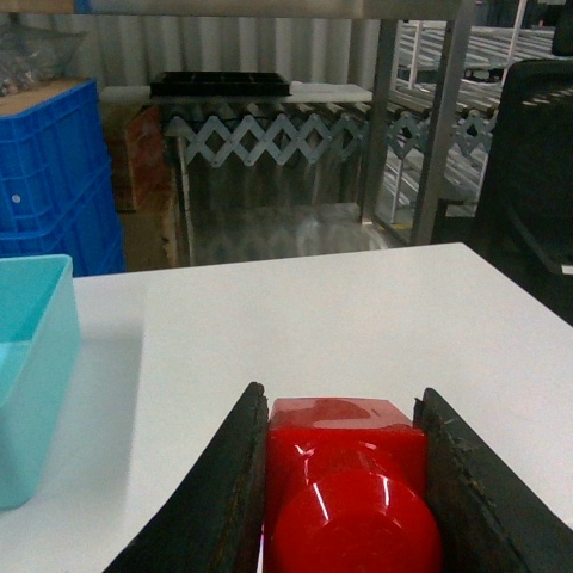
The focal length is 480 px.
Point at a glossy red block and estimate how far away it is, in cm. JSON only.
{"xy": [346, 510], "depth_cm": 7.1}
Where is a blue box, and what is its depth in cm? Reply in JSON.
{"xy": [23, 325], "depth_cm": 53.0}
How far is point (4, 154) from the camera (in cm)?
62.7
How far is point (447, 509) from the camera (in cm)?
8.2
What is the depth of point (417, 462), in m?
0.090
